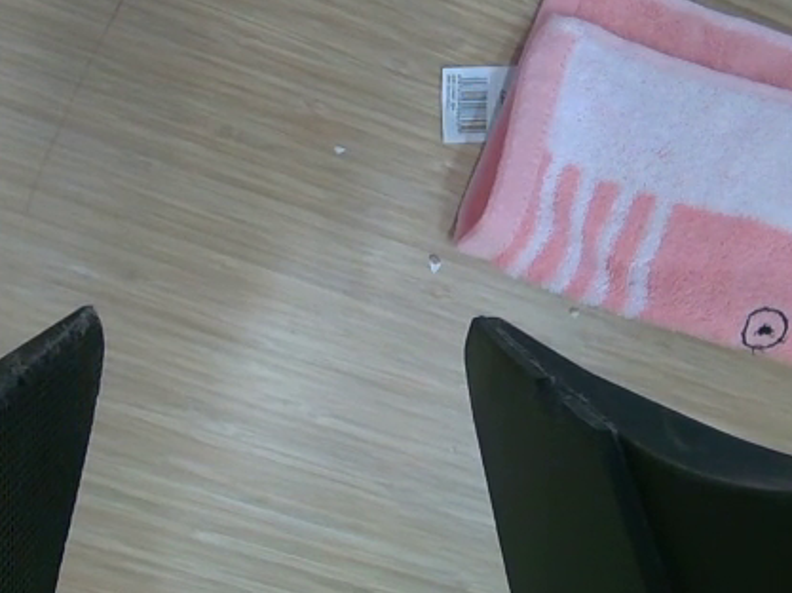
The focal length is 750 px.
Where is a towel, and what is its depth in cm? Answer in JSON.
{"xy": [716, 206], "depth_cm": 30.5}
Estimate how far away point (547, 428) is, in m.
0.10
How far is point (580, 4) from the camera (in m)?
0.30
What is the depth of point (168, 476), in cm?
32.3
